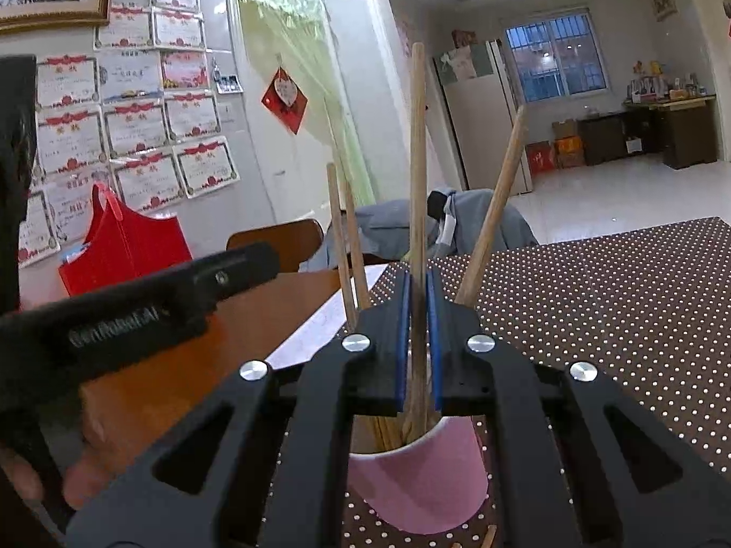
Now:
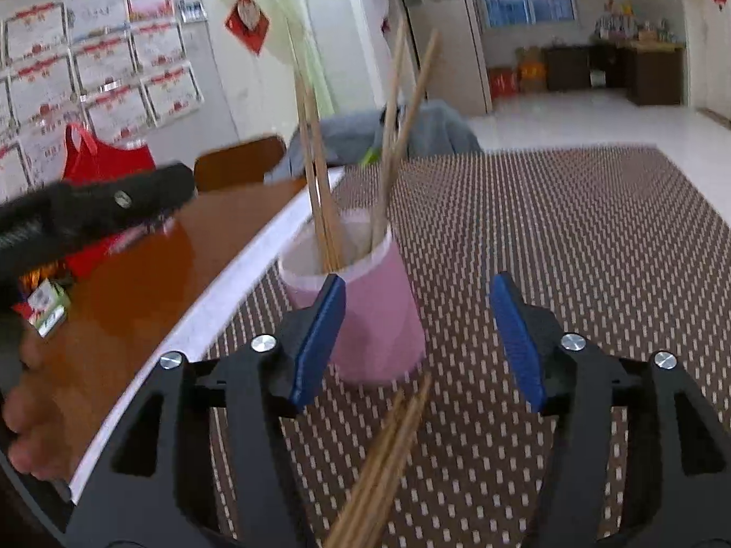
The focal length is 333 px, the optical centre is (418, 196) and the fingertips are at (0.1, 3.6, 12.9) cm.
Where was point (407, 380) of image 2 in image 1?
[466, 532]
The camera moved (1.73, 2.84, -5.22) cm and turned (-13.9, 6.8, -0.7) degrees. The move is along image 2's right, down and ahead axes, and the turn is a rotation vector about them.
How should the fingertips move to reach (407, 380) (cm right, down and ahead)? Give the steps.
Match in image 1: (466, 532)
Lens distortion: too large to triangulate
Depth ≈ 22.2 cm
Right of the camera ≈ -0.8 cm
Down from the camera ≈ 13.8 cm
Offset = (right, down, depth) - fingertips = (-0.8, 13.8, 22.2) - (0.1, 3.6, 12.9) = (-0.9, 10.2, 9.3) cm
Is that point where the fingertips would close? no
